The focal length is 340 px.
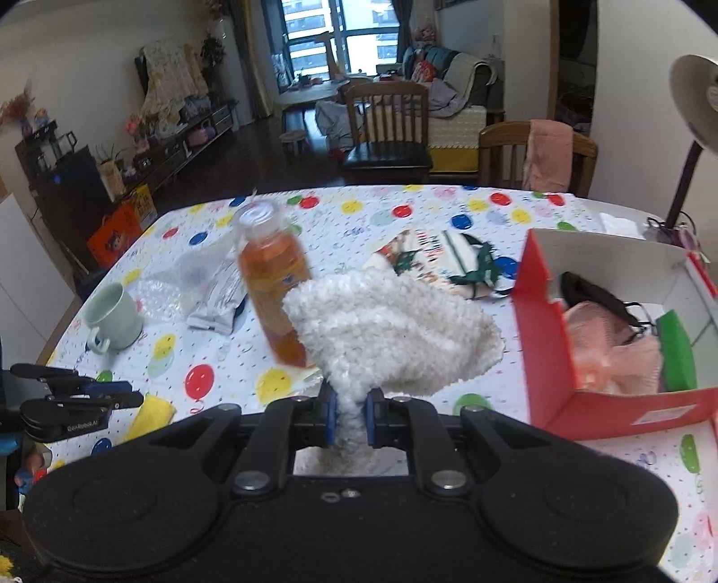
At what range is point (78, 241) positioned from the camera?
1.69 metres

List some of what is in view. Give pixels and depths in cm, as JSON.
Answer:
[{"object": "patterned cloth", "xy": [440, 265], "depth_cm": 42.0}, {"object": "fluffy white cloth", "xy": [395, 334], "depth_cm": 14.5}, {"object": "red box", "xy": [552, 341], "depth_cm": 25.0}]

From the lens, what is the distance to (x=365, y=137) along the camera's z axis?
169.3cm

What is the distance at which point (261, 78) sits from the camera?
3.84m

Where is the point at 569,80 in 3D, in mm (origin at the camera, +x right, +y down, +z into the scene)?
(2581, -2687, 2656)

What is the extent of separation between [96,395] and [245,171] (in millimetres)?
2952

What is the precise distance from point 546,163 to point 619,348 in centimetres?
88.4

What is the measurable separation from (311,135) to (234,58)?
1.99 m

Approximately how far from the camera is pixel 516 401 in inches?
11.85

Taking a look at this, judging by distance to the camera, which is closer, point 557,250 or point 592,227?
point 557,250

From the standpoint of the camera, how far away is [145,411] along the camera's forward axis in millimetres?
323

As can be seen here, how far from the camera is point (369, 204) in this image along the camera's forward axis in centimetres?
59.2

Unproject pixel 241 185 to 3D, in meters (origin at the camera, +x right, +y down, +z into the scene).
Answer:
(-0.919, -1.000, 2.552)

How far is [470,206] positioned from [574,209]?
0.22m

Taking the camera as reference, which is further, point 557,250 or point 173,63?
point 173,63

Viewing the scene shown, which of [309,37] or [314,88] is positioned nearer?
[314,88]

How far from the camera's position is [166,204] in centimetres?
256.3

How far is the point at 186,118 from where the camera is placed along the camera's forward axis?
3020mm
